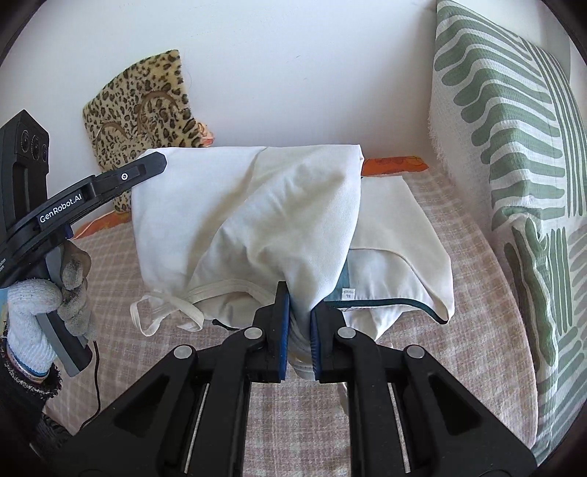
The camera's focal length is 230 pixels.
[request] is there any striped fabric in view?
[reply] yes, there's a green and white striped fabric on the right side.
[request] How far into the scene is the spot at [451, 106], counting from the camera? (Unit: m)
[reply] around 0.332 m
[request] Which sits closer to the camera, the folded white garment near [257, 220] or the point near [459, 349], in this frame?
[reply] the folded white garment
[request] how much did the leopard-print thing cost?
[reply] i can't tell its price from a photo.
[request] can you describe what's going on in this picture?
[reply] a black gripper is reaching over a white piece of fabric that's partly lifted and bunched up above a finely patterned surface. there's a green and white striped fabric on the right and a leopard-print item at the back left. a hand in a grey and white glove shows at the left edge, next to another black device.
